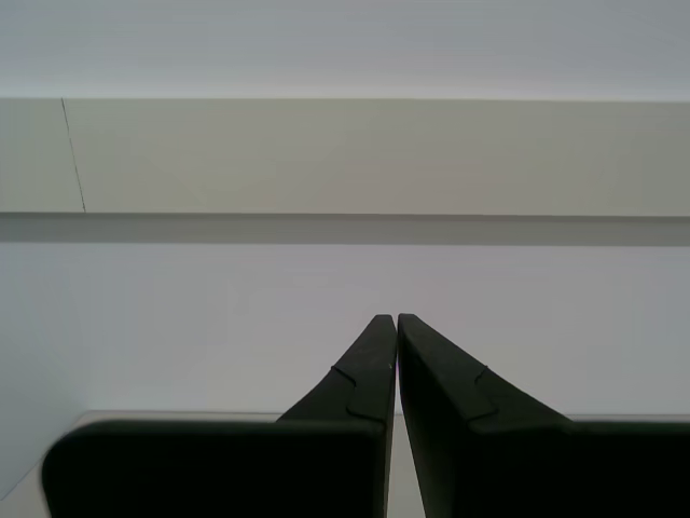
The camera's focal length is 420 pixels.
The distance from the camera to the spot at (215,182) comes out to 15.8 inches.
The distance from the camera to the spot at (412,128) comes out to 15.3 inches.
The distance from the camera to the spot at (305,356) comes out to 19.3 inches.
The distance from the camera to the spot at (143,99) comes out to 14.9 inches.
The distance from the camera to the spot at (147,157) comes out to 15.5 inches.
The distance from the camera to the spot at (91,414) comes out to 19.8 inches.
